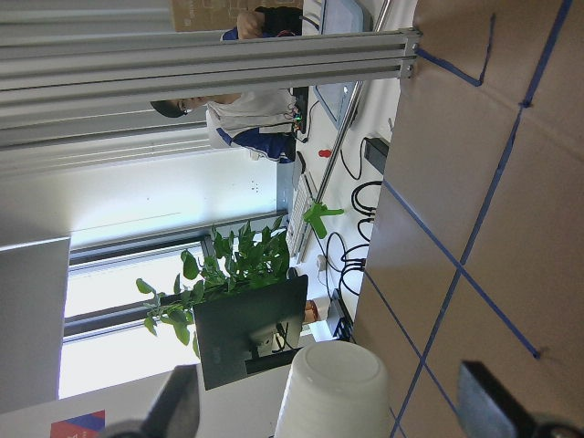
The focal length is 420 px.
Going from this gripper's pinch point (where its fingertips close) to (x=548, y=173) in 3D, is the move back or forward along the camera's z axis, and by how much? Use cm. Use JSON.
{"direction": "forward", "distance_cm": 29.1}

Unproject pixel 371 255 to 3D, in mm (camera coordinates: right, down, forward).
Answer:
(165, 76, 899)

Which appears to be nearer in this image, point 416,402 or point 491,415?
point 491,415

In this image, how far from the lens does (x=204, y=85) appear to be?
544 mm

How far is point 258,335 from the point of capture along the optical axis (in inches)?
48.49

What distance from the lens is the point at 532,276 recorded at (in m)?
0.50

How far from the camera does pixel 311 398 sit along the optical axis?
0.24m

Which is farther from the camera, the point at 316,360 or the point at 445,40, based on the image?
the point at 445,40

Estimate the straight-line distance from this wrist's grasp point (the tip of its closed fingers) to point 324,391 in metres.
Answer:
0.08

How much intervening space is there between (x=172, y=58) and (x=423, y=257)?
0.49 meters

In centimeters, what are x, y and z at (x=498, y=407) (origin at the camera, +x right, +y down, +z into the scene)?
(5.6, 5.1, 11.5)

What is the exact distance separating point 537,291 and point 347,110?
0.56 m

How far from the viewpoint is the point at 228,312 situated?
111.2 cm

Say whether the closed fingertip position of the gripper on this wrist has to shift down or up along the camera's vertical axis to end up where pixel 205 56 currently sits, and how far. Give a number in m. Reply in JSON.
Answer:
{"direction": "up", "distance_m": 0.259}

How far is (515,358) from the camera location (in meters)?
0.55

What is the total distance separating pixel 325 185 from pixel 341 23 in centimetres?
37.3

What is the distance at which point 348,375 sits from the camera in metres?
0.24

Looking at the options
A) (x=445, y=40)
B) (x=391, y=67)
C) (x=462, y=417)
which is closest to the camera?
(x=462, y=417)

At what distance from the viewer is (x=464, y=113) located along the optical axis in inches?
21.89

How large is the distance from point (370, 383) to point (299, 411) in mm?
44

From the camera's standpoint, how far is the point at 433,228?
0.67 metres

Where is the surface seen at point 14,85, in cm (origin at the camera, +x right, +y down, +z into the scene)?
(-31.4, -15.0, 47.4)

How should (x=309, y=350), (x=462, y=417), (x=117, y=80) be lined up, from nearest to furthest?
(x=462, y=417) → (x=309, y=350) → (x=117, y=80)

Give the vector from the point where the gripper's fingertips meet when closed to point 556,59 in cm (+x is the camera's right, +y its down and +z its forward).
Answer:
(24.8, -21.6, 25.8)

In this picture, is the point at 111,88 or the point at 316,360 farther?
the point at 111,88

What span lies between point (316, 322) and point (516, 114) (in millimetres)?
1211

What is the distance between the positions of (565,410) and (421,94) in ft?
1.48
